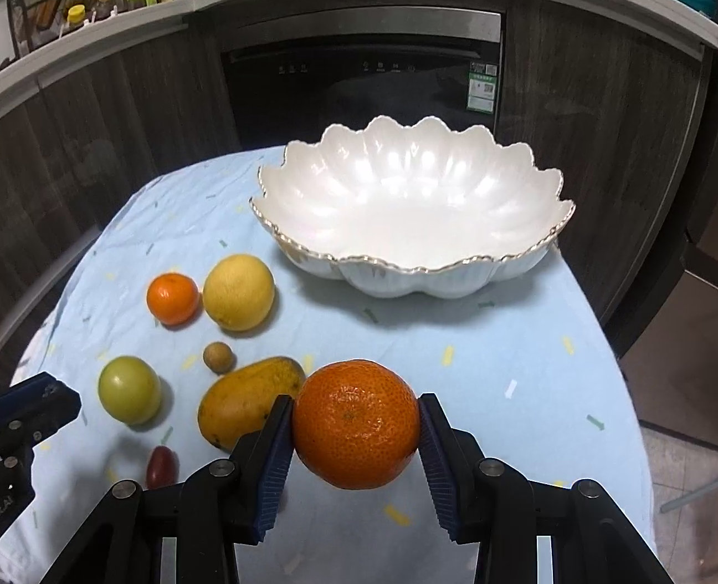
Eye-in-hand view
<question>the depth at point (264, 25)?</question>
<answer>0.505 metres.</answer>
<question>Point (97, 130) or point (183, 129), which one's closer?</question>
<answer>Point (97, 130).</answer>
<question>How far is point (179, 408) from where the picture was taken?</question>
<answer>0.209 metres.</answer>
